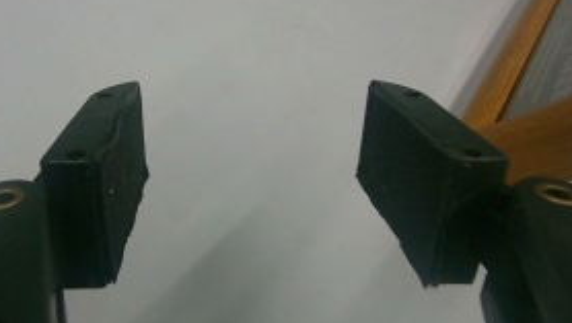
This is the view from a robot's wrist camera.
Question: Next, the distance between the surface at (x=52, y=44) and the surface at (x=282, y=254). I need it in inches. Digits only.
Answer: 4.9

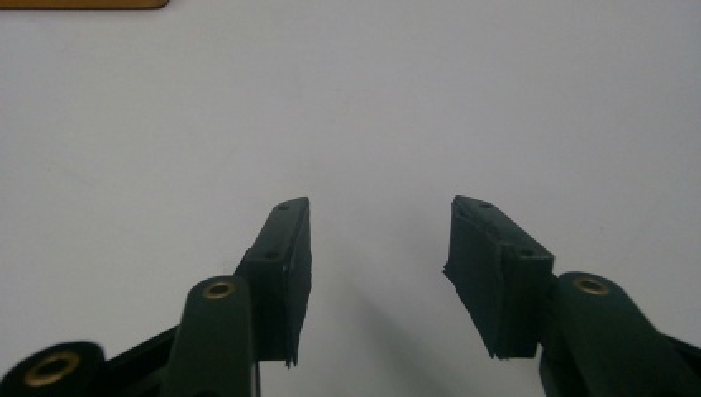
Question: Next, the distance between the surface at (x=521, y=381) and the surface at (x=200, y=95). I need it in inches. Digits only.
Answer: 8.5

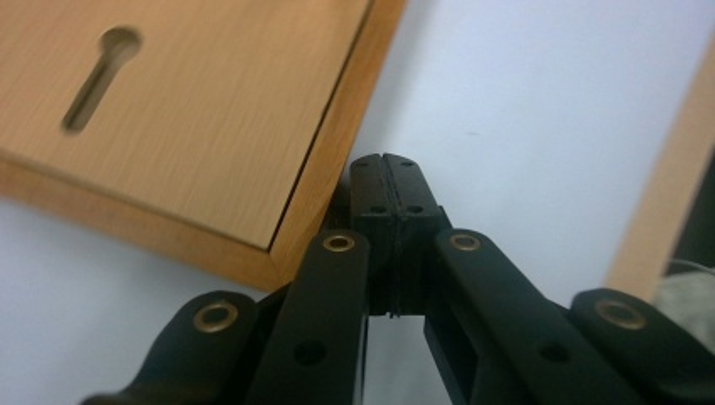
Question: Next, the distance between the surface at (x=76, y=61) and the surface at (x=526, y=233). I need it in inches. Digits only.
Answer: 6.3

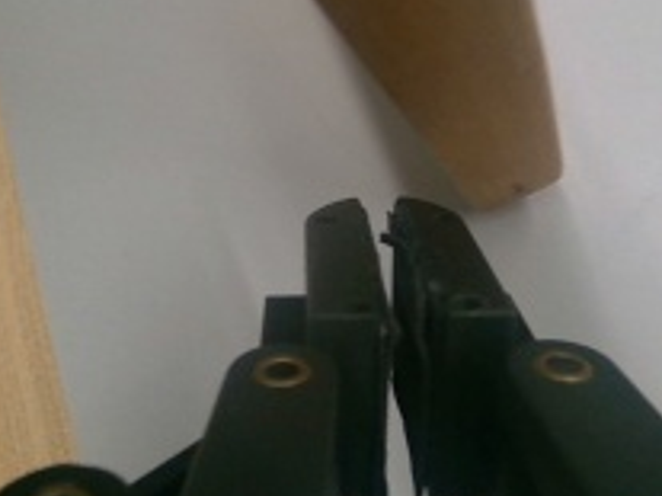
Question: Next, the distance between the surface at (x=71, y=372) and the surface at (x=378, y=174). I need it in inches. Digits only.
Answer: 3.2

